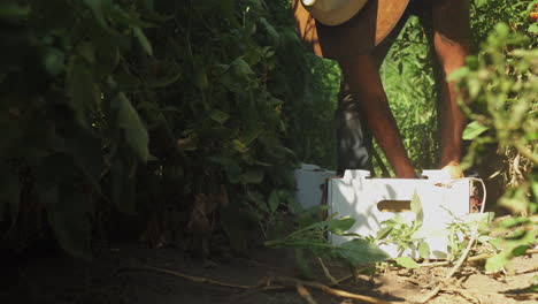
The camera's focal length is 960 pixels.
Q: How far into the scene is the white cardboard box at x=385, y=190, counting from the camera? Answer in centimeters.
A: It's 232.3 centimeters away.
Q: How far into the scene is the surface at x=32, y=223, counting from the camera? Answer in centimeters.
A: It's 191.0 centimeters away.
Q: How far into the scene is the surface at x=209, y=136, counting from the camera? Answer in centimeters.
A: It's 202.6 centimeters away.
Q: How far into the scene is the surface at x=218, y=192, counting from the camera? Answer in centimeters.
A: It's 208.9 centimeters away.
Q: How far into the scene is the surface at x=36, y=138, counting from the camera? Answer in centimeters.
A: It's 146.0 centimeters away.
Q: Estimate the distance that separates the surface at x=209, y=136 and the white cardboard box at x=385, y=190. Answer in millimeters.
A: 519 millimeters or so.
